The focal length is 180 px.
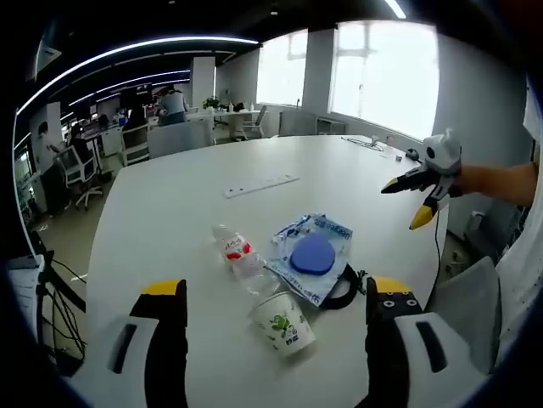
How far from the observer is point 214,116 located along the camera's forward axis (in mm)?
2804

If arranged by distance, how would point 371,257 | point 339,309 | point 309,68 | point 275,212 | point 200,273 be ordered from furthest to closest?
point 309,68
point 275,212
point 371,257
point 200,273
point 339,309

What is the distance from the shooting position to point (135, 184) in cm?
56.3

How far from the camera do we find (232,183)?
603mm

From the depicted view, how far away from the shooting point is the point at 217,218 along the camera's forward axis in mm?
440

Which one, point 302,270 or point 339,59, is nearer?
point 302,270

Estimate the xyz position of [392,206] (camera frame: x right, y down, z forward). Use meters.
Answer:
(0.421, 0.013, 0.552)

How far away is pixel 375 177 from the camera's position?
767 mm

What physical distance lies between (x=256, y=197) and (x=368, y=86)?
263.8 centimetres

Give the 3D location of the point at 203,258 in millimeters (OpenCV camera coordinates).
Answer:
(-148, 113, 327)

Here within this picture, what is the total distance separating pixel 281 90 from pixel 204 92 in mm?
2773

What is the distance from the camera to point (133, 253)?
300 mm

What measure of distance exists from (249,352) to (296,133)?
229.1cm

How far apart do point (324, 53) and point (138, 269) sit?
3542 millimetres

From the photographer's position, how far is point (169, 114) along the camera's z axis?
6.359 feet

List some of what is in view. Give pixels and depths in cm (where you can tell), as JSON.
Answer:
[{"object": "long white strip", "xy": [254, 183], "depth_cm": 61.4}, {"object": "clear bottle", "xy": [237, 255]}, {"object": "black cable coil", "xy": [346, 289]}, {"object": "blue-and-white bag", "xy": [336, 241], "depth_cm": 35.7}, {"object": "paper cup", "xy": [284, 323], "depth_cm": 18.5}]

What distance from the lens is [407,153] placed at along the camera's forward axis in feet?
4.33

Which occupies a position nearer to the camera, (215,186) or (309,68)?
(215,186)
